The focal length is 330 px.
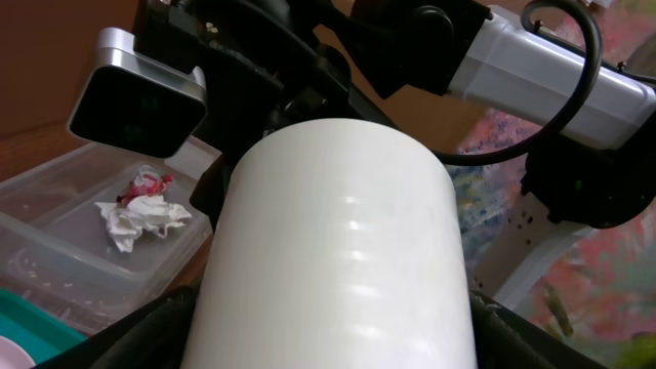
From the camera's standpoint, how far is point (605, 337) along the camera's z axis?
106.4 cm

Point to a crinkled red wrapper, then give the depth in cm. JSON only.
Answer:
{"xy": [149, 185], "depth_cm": 56.6}

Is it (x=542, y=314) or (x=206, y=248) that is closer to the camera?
(x=206, y=248)

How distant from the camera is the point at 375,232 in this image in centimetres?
7.1

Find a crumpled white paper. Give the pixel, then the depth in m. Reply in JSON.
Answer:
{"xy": [144, 217], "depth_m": 0.464}

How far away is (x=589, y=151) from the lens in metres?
0.281

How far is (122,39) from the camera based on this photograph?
0.396ft

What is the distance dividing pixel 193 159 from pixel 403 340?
61.8 centimetres

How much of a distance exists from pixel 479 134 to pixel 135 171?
82.1 centimetres

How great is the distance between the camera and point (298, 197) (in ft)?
0.248

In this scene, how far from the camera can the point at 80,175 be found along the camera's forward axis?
1.500 ft

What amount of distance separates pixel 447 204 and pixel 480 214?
986 millimetres

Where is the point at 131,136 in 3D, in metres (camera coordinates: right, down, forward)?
(-0.082, -0.020, 0.137)

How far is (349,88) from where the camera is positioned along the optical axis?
0.482ft

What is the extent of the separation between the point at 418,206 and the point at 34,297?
46.1 centimetres

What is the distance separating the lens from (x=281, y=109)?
0.505 ft

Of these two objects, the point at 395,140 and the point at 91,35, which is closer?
the point at 395,140

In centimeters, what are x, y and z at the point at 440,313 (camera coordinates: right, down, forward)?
(2.3, 2.6, 6.8)

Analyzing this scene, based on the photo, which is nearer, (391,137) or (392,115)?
(391,137)
